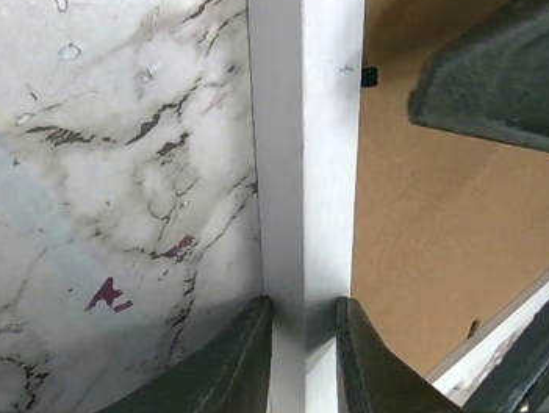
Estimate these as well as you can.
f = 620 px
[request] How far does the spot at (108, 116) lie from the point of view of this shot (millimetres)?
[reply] ~104 mm
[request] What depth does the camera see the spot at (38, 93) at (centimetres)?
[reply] ~9.5 cm
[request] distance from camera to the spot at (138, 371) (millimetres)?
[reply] ~133 mm
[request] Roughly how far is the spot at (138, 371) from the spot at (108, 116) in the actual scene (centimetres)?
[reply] ~5.8 cm
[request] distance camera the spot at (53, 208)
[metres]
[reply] ~0.104 m
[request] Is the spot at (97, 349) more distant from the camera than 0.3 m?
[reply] No
